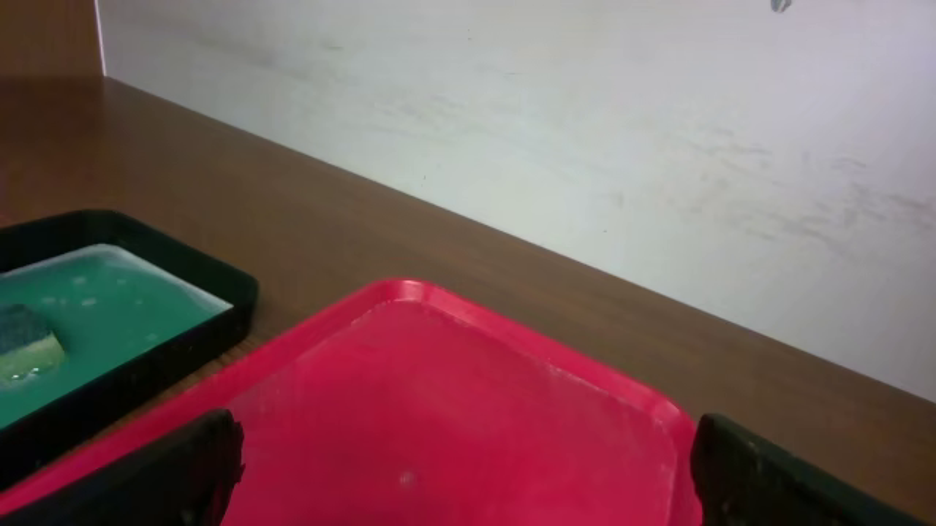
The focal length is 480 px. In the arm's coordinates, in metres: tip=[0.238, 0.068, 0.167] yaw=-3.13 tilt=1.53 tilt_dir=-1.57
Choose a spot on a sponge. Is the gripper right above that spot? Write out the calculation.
Sponge: at (22, 339)
Going straight down, the gripper lands: below the image
Offset right in the image ≈ -0.245 m
Offset up in the image ≈ 0.168 m
Image right, in the arm's axes = (cos(yaw), sin(yaw)) = (cos(-3.13), sin(-3.13)) = (-1.000, -0.012)
Image up, in the arm's axes = (-sin(yaw), cos(yaw)) = (0.012, -1.000)
Move = offset right * image right + offset up * image up = -0.245 * (-1.000, -0.012) + 0.168 * (0.012, -1.000) = (0.247, -0.165) m
Goal = tip + move = (0.238, 0.068) + (0.247, -0.165) = (0.485, -0.097) m
Length of the move = sqrt(0.247^2 + (-0.165)^2) = 0.297 m
Lined up (within 0.02 m)? 0.297 >= 0.02, so no
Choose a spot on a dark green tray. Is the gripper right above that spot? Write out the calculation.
Dark green tray: at (163, 241)
Going straight down, the gripper lands: below the image
Offset right in the image ≈ -0.228 m
Offset up in the image ≈ 0.291 m
Image right, in the arm's axes = (cos(yaw), sin(yaw)) = (cos(-3.13), sin(-3.13)) = (-1.000, -0.012)
Image up, in the arm's axes = (-sin(yaw), cos(yaw)) = (0.012, -1.000)
Move = offset right * image right + offset up * image up = -0.228 * (-1.000, -0.012) + 0.291 * (0.012, -1.000) = (0.231, -0.288) m
Goal = tip + move = (0.238, 0.068) + (0.231, -0.288) = (0.469, -0.220) m
Length of the move = sqrt(0.231^2 + (-0.288)^2) = 0.369 m
Lined up (within 0.02 m)? 0.369 >= 0.02, so no
